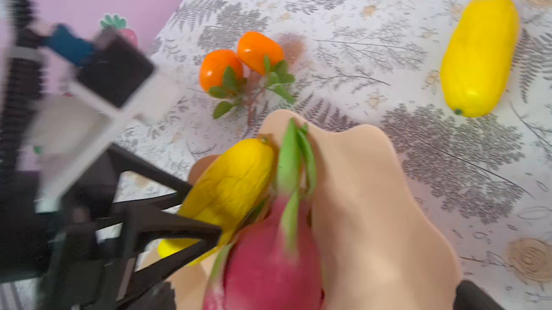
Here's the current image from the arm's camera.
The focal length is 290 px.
(1) Scanning the photo bottom row first and moving up, which gets encountered earlier, the dragon fruit located at (264, 301) or the yellow fruit located at (476, 66)?
Solution: The dragon fruit
(2) If a crop mistakenly cut the part of the fruit bowl located at (388, 258) out of the photo, which half was kept, left or right?
Solution: Left
